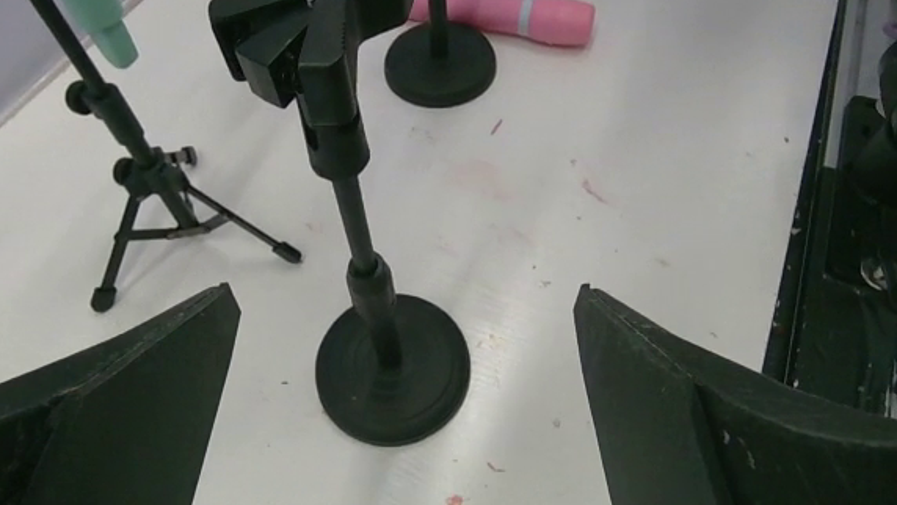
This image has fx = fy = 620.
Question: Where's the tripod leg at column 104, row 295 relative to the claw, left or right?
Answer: left

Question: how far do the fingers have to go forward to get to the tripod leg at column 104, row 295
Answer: 7.1 in

